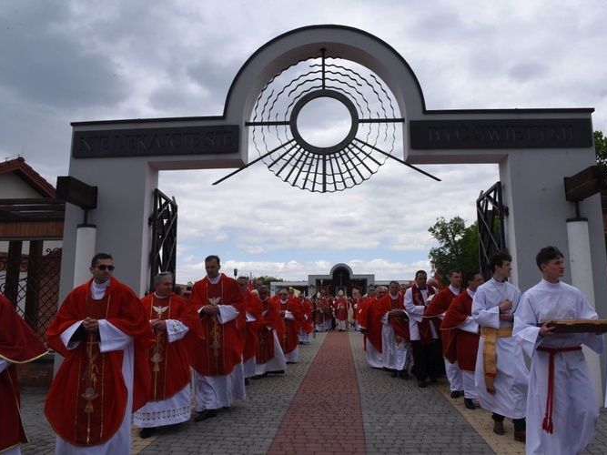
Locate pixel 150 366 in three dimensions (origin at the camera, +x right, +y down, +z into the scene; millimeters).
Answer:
(-1955, 1775, 6325)

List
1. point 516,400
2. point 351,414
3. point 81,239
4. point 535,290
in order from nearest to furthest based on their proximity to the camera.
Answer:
1. point 535,290
2. point 516,400
3. point 351,414
4. point 81,239

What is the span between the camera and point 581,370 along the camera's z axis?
13.4ft

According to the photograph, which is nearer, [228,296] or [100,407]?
[100,407]

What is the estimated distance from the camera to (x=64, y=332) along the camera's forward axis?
4.63m

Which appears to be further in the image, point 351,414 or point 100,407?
point 351,414

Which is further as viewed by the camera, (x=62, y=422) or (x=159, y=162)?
(x=159, y=162)

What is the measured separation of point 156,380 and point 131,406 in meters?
1.35

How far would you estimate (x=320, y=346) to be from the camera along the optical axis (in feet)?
57.8

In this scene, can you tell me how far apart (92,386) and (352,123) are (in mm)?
5820

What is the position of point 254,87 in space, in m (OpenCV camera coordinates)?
(-0.86, -2.44, 8.61)

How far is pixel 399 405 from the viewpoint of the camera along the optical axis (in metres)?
7.42

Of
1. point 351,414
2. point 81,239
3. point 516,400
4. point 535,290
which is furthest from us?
point 81,239

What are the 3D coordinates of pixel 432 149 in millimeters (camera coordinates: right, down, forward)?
(2146, -1292, 8143)

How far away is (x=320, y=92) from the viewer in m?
8.56

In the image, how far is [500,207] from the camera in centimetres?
808

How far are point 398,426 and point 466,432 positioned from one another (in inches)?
32.0

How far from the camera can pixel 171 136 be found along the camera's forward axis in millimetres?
8454

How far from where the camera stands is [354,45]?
330 inches

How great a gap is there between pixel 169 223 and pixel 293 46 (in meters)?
3.83

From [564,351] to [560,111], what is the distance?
206 inches

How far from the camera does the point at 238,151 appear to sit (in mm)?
8368

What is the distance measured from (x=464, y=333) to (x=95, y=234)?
606 centimetres
